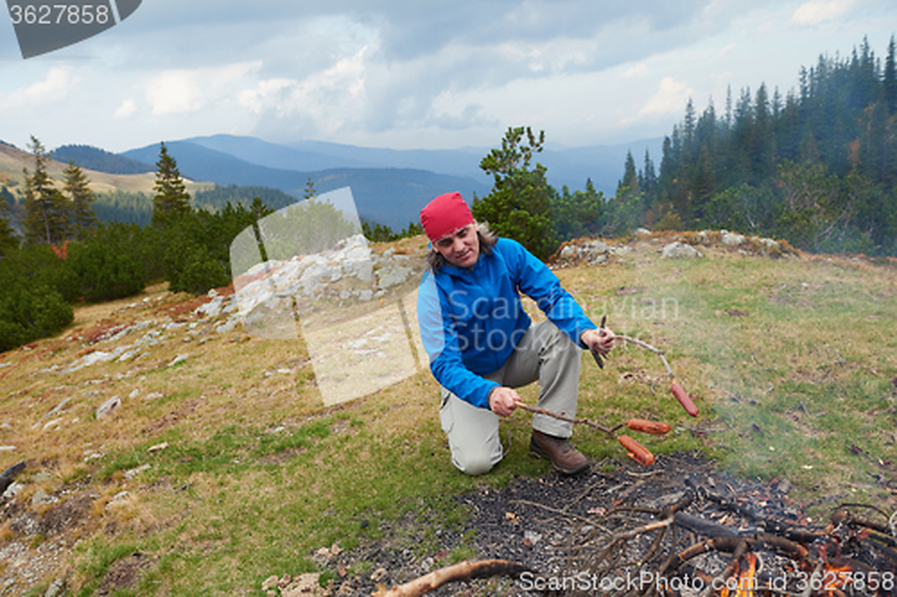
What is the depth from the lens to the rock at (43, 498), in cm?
478.5
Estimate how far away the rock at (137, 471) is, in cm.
514.1
